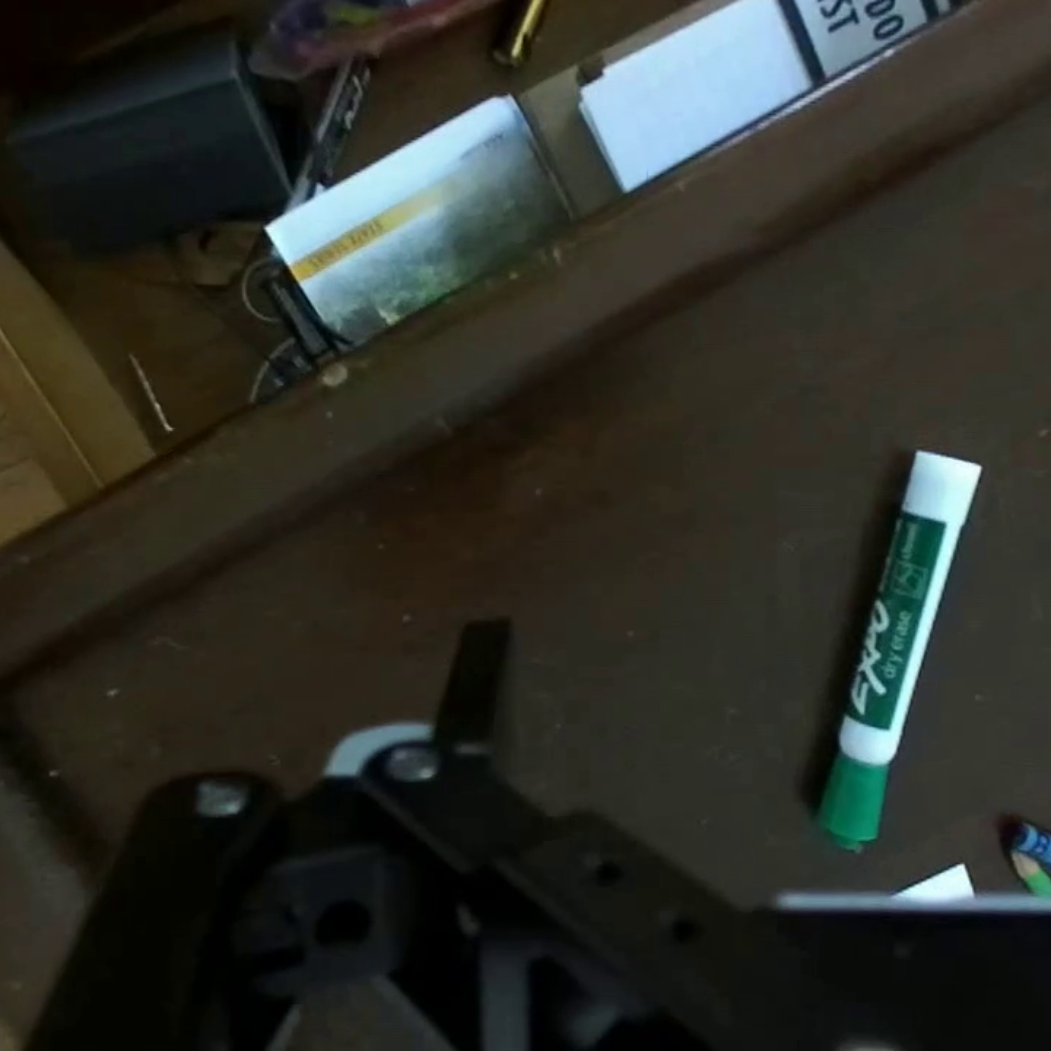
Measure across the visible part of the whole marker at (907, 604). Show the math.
True size ≈ 11.9 cm
Endpoints: (840, 845), (949, 457)
Size in the image = √((949 - 840)² + (845 - 457)²) = 403 px
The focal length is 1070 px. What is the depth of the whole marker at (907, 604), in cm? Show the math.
Distance from the camera = focal length × true size / size in the image = 1070 × 11.9 / 403 = 31.6 cm
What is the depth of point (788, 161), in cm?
27.7
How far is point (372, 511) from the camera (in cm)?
29.8
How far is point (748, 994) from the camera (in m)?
0.075
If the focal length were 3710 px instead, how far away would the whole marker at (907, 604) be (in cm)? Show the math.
Distance from the camera = focal length × true size / size in the image = 3710 × 11.9 / 403 = 109.6 cm
